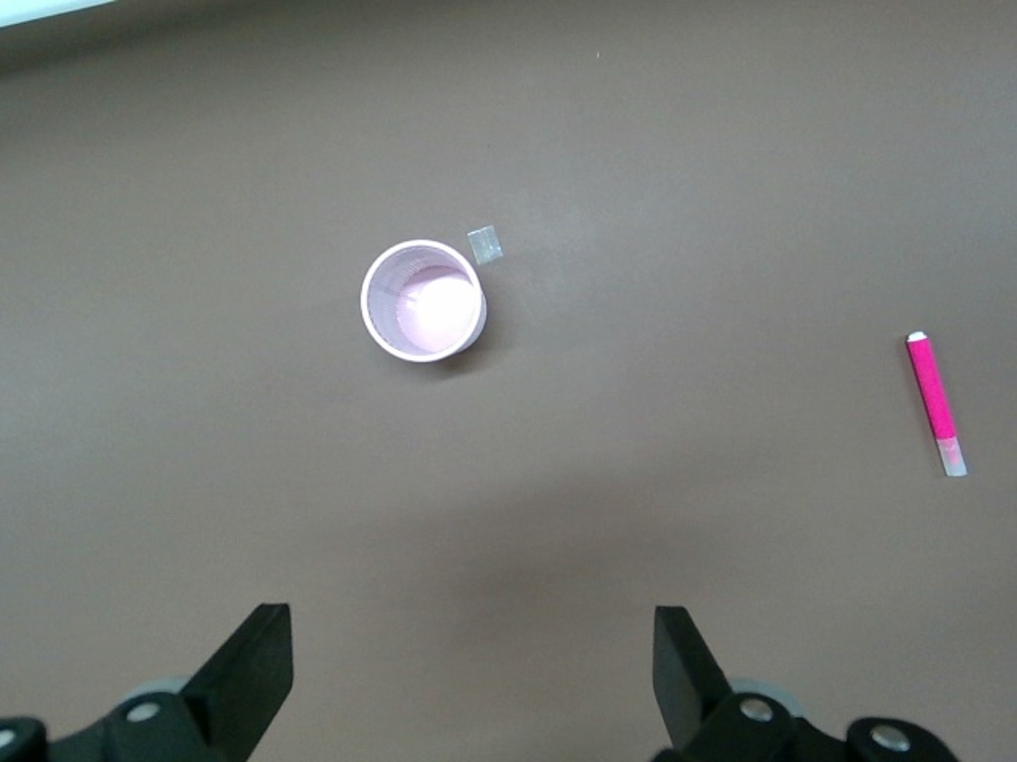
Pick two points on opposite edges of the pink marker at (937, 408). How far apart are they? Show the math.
Actual size ≈ 13.4 cm
Endpoints: (915, 332), (957, 475)
Size in pixels = √((957 − 915)² + (475 − 332)²) = 149 px
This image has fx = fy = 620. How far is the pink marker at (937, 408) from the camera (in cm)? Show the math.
Depth = focal length × actual size ÷ size in pixels = 620 × 13.4 ÷ 149 = 55.8 cm
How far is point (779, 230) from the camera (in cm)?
53.6
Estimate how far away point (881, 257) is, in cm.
53.4
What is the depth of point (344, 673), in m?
0.569
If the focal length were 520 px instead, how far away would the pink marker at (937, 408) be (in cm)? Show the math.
Depth = focal length × actual size ÷ size in pixels = 520 × 13.4 ÷ 149 = 46.8 cm
